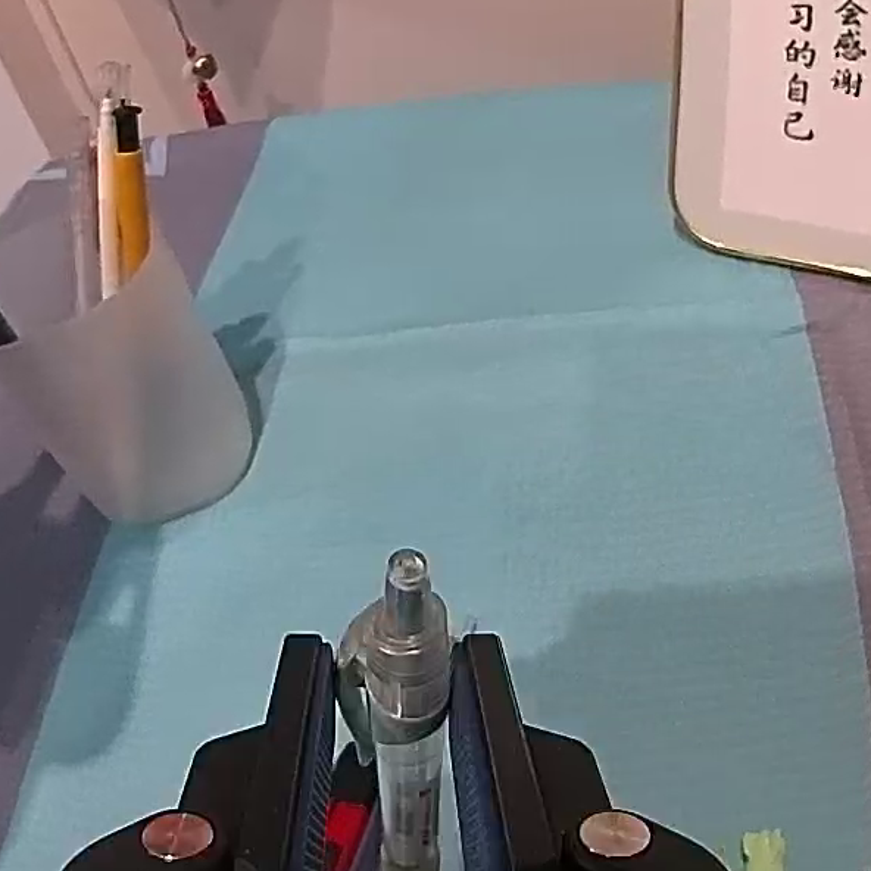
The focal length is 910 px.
the frosted translucent plastic cup seen at [130, 389] measured width ... 2.6 in
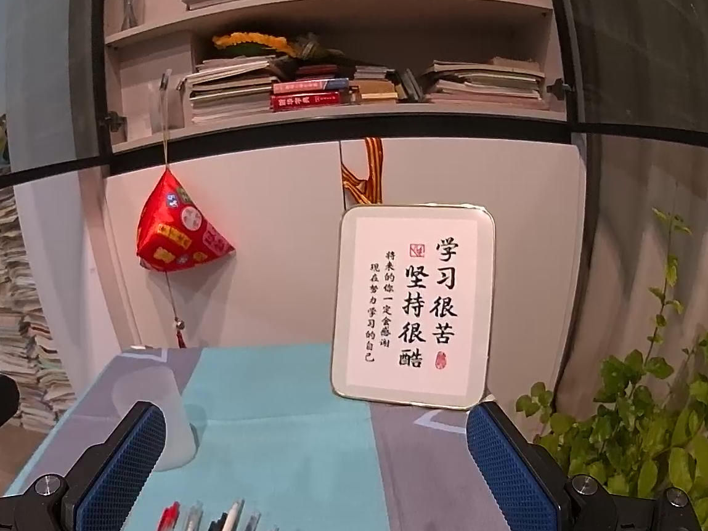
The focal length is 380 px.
the white framed calligraphy board seen at [414, 268] measured width ... 7.5 in
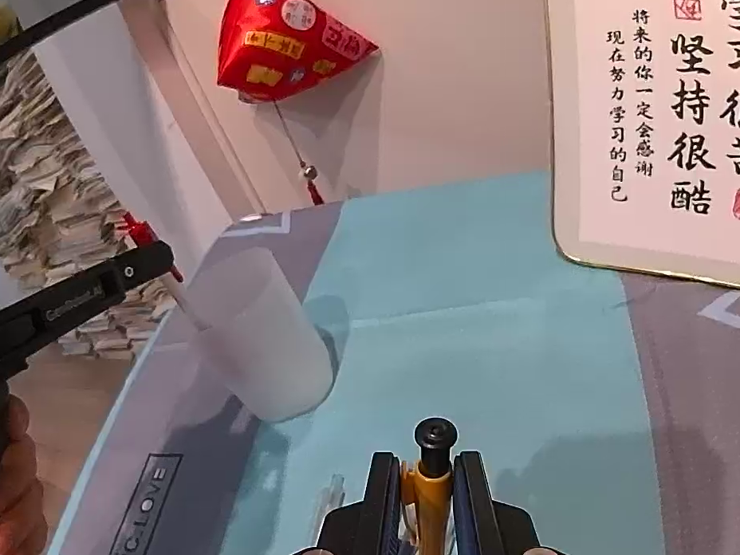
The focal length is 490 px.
the frosted white cup seen at [266, 351] measured width ... 2.6 in
